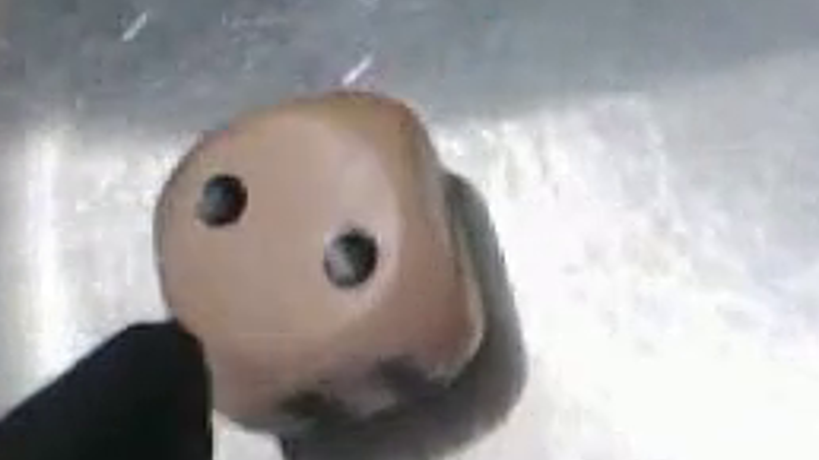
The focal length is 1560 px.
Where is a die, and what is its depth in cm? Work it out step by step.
Position in the image: (319, 274)
Endpoints: (266, 110), (359, 417)
Size in the image = sqrt((359 - 266)**2 + (417 - 110)**2) = 321 px
True size ~ 3.3 cm
Depth = focal length * true size / size in the image = 1560 * 3.3 / 321 = 16.0 cm
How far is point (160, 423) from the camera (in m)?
0.107
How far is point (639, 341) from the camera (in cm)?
17.5
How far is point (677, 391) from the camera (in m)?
0.173
